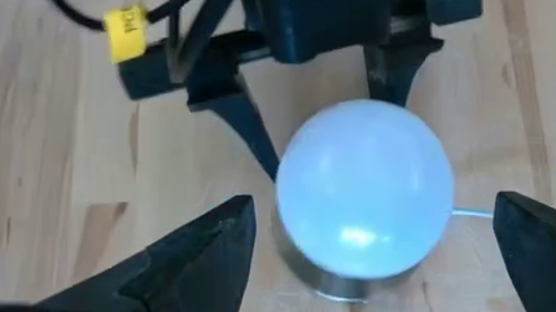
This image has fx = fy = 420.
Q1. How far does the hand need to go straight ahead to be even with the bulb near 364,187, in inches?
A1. 0.8 inches.

